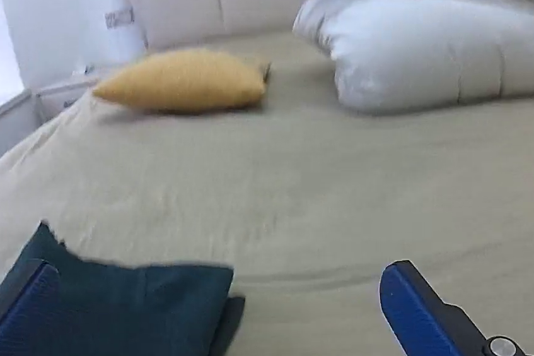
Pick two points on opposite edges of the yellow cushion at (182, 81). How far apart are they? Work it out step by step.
Physical span ≈ 40.3 cm
Endpoints: (103, 81), (264, 81)
Apparent span = 264 - 103 = 161 px
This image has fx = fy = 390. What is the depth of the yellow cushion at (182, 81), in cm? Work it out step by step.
Distance = focal length · physical span / apparent span = 390 · 40.3 / 161 = 97.6 cm
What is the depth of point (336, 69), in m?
0.761
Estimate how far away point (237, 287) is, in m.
0.427
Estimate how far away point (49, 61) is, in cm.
224.7
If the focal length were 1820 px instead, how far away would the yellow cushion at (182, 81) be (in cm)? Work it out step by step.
Distance = focal length · physical span / apparent span = 1820 · 40.3 / 161 = 455.6 cm
